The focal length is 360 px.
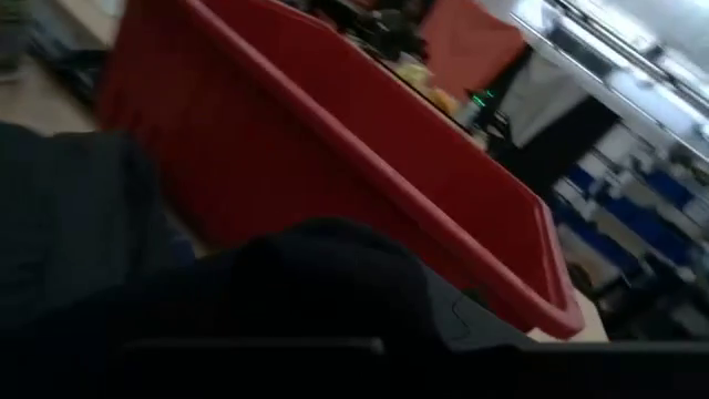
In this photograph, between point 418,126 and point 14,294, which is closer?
point 14,294

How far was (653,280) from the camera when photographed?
2.88 m

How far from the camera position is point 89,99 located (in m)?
0.49

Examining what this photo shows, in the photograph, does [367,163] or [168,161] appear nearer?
[367,163]

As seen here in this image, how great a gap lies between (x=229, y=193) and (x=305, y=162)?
0.339 feet

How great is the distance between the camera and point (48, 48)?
0.49m

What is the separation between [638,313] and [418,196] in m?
3.51

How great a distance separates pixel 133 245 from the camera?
0.28 meters

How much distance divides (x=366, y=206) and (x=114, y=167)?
21.0 cm

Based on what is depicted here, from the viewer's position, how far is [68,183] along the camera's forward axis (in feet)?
0.88

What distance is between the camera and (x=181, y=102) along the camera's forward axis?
14.45 inches

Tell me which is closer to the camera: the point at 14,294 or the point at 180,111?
the point at 14,294

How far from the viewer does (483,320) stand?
0.06 meters

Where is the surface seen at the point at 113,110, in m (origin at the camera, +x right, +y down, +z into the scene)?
(-0.286, -0.107, 0.420)

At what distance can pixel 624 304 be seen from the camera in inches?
115.49

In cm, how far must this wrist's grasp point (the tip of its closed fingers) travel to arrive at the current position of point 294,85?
23.8

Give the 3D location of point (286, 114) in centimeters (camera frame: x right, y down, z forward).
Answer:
(-6.1, -7.6, 31.6)

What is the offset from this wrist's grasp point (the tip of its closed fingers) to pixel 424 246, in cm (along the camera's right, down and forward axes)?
(4.6, 1.9, 18.8)

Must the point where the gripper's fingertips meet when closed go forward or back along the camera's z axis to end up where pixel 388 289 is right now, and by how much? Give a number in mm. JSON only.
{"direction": "back", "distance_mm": 31}

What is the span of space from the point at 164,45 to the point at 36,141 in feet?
0.48

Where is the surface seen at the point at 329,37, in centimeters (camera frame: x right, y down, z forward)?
(-5.1, -31.7, 69.5)

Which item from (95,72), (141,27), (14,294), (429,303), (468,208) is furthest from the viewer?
(468,208)

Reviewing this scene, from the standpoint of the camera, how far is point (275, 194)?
34.9 centimetres

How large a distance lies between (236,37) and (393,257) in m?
0.30

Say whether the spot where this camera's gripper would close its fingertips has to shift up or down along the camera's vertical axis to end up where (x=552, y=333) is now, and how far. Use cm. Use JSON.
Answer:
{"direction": "down", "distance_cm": 8.1}

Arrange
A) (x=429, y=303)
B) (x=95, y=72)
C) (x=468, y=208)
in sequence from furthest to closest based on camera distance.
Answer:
(x=468, y=208) > (x=95, y=72) > (x=429, y=303)

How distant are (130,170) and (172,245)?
7.6cm
